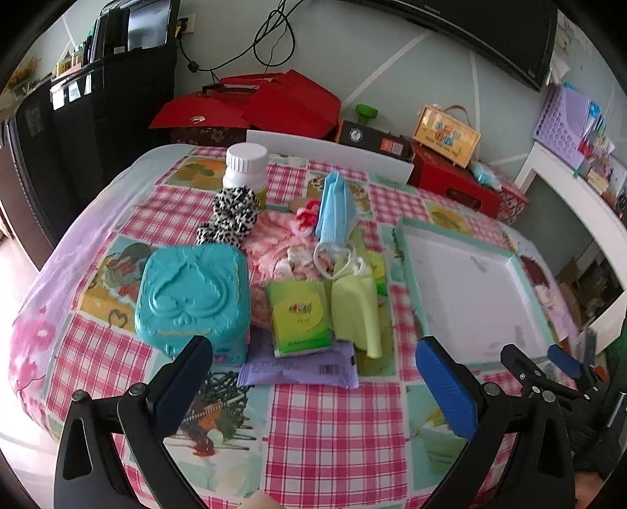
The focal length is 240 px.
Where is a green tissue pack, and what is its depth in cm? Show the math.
Position in the image: (300, 317)
Opposite edges: (295, 279), (305, 353)
Size in pixels = sqrt((305 - 295)**2 + (353 - 279)**2) = 75 px
Real size ~ 6.5 cm
Depth = focal length * real size / size in pixels = 240 * 6.5 / 75 = 20.8 cm
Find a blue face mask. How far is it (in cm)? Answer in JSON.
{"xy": [335, 208], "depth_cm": 24.5}
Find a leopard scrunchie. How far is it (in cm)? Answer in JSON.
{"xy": [233, 213], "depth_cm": 26.3}
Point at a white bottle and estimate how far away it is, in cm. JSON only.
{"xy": [245, 166], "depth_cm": 24.8}
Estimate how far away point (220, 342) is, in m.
0.133
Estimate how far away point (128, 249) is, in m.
0.241
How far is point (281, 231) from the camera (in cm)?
29.1
